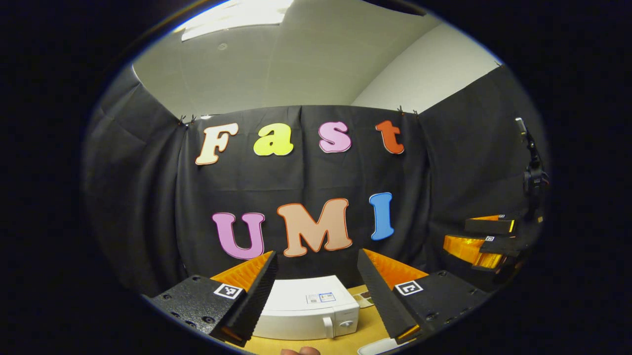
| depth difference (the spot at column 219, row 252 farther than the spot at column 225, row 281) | 57.6 cm |
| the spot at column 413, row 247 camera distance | 76.0 cm |
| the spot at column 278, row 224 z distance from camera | 71.8 cm |
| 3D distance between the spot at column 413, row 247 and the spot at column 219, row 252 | 112.3 cm |
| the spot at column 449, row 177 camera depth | 67.1 cm |
